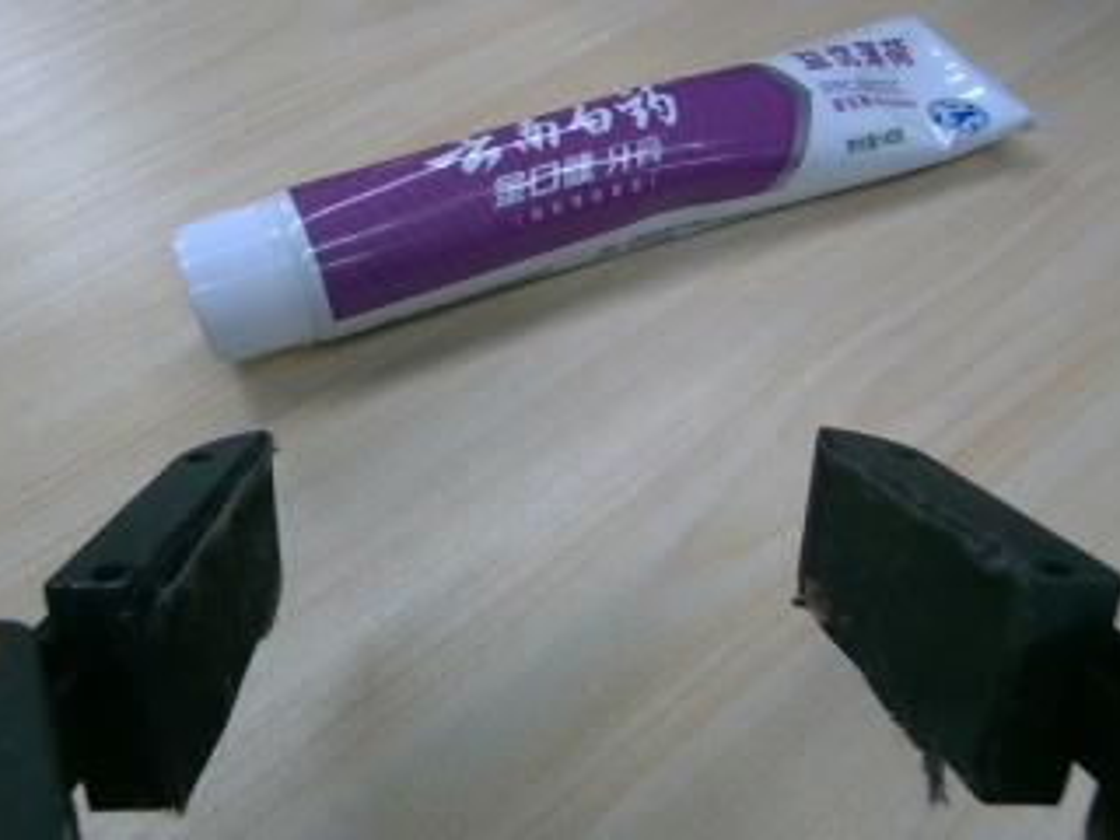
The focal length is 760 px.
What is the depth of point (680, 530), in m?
0.138
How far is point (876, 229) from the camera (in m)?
0.176
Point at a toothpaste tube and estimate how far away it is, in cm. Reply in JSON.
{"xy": [558, 190], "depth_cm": 14.7}
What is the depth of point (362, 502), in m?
0.142
